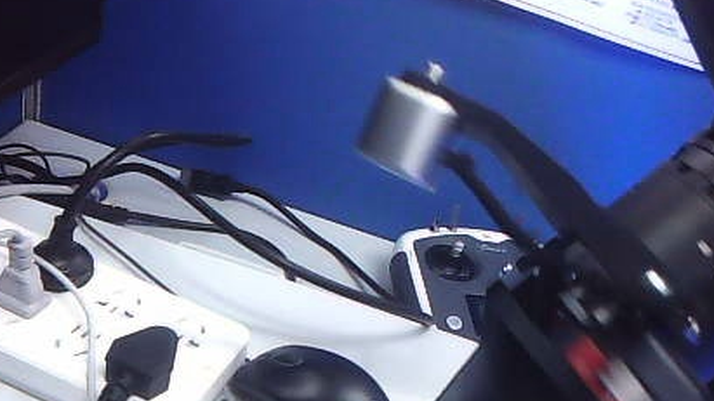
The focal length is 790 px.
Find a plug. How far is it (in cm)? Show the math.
Position in the image: (141, 356)
Edges: (105, 366), (168, 380)
Size in pixels = √((168 − 105)² + (380 − 366)²) = 65 px
Physical size ≈ 3.2 cm
Distance = focal length × physical size / size in pixels = 790 × 3.2 / 65 = 38.9 cm
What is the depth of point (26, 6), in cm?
37.6
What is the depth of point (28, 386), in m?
0.423
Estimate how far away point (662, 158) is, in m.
0.670
